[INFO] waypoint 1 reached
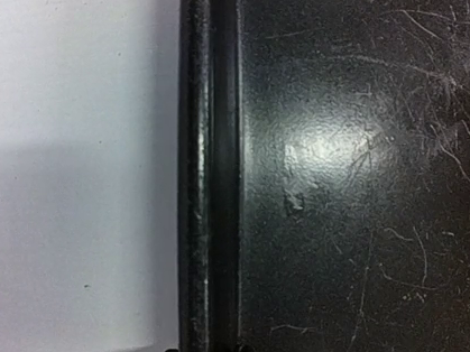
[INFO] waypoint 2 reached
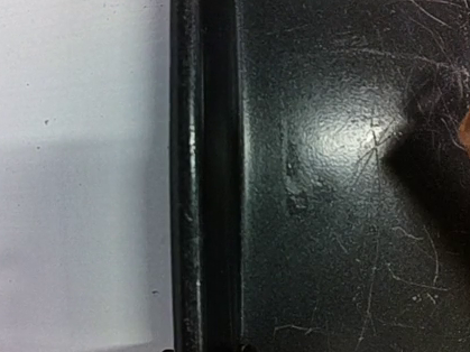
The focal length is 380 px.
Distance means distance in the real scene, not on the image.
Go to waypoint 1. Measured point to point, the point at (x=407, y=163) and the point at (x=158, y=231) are 71 mm apart.
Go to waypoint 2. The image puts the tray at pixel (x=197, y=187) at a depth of 77 mm.
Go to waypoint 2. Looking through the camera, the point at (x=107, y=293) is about 98 mm away.
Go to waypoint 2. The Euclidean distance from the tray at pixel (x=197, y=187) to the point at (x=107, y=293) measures 46 mm.
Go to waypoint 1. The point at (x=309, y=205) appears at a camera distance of 100 mm.
